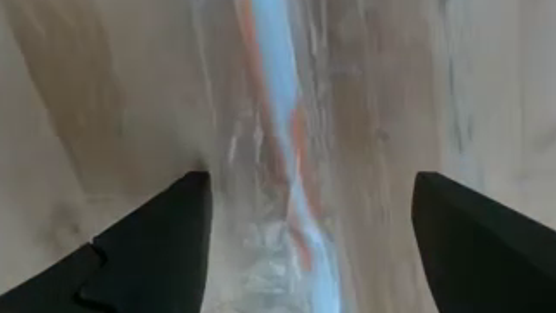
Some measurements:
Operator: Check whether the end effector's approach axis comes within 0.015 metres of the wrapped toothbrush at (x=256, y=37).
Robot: no
